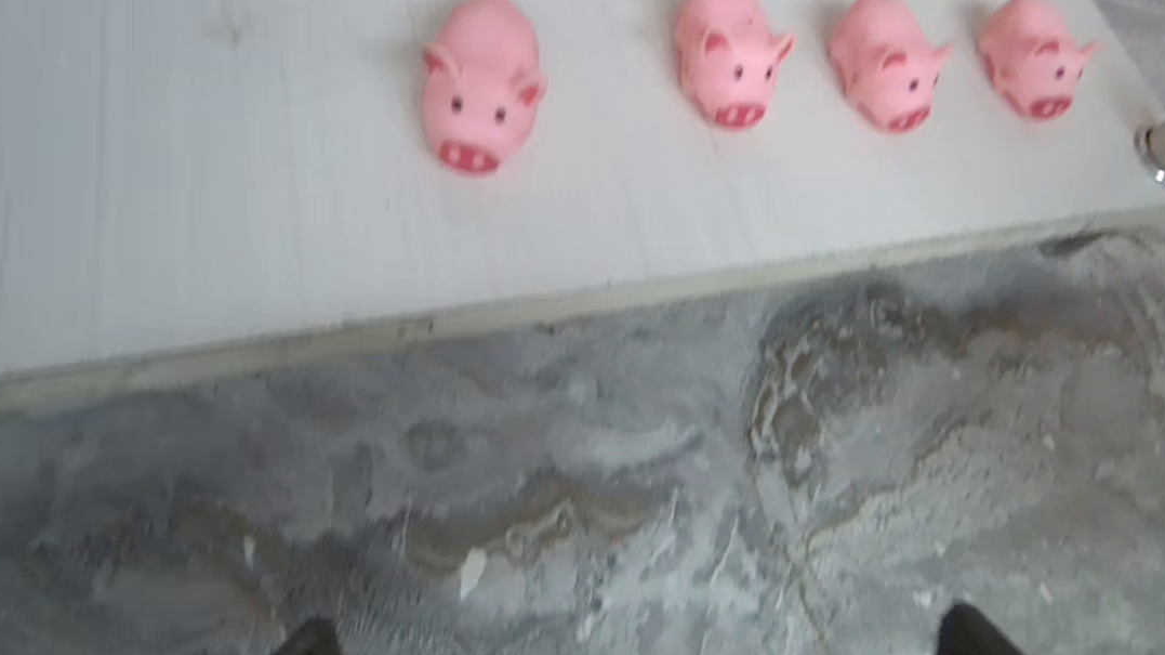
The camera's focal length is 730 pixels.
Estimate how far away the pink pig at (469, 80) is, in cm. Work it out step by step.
Actual span ≈ 3.0 cm
Edges: (426, 80), (543, 80)
Span in pixels = 543 - 426 = 117 px
Depth = focal length × actual span / span in pixels = 730 × 3.0 / 117 = 18.7 cm
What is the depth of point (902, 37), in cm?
24.6
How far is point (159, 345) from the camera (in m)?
0.16
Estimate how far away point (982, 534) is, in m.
0.27
